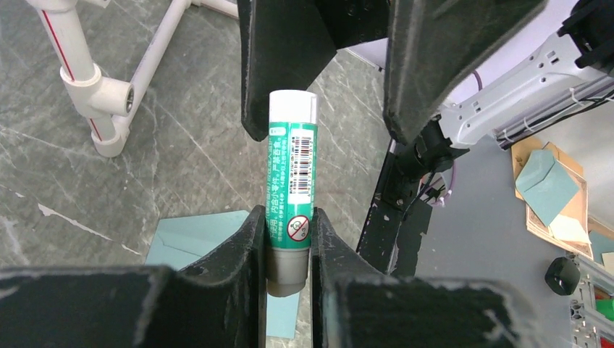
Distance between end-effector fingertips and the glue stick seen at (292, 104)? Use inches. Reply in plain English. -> Right now, the glue stick is 2.2in from the gripper tips.
